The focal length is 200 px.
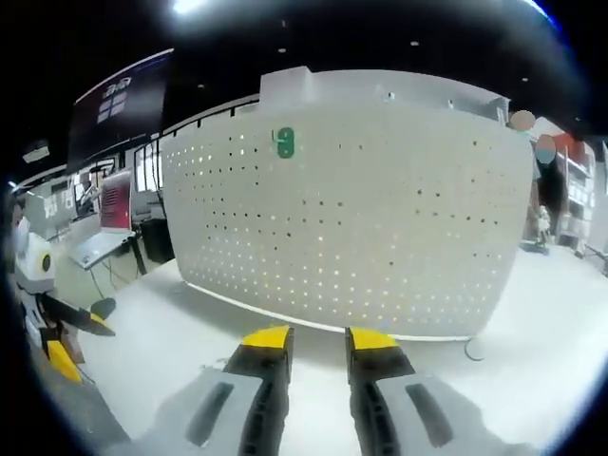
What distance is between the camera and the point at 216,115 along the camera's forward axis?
130.94 inches

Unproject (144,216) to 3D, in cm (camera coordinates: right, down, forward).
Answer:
(-262.1, -26.4, 222.0)

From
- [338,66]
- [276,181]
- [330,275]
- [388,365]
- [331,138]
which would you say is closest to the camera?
[388,365]

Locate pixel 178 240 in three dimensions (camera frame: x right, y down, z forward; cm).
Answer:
(-33.7, 1.8, 40.5)

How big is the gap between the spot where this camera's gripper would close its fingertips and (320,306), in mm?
213

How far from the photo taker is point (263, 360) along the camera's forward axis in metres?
0.06

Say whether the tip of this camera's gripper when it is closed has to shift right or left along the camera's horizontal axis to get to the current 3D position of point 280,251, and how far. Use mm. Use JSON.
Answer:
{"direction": "left", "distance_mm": 69}

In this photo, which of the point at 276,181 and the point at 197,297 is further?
the point at 197,297

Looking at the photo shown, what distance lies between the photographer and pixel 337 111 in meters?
0.22

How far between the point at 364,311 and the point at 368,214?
0.527ft

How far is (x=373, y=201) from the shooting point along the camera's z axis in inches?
9.82

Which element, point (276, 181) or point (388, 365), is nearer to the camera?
point (388, 365)

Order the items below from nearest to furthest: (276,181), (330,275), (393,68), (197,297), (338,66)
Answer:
(276,181)
(330,275)
(197,297)
(393,68)
(338,66)

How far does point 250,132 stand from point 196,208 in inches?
7.62

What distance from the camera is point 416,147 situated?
21.1cm

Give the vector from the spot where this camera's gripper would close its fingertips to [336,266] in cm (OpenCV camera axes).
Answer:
(1.8, -0.6, 16.7)

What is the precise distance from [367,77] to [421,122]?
9.082 ft

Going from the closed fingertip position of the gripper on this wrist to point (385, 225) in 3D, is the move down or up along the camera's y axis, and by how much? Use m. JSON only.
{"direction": "up", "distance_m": 0.066}

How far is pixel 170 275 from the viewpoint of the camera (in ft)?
1.58

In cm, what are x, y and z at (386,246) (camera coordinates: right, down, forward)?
(9.5, 1.8, 26.3)

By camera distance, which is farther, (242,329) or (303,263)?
(242,329)

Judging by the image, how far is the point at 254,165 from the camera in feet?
0.93

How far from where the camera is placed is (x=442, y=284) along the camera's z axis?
253mm

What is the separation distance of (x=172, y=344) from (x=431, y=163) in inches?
20.01

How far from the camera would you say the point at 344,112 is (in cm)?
22.2

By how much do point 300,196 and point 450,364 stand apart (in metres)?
0.37

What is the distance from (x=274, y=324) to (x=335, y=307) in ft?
0.42
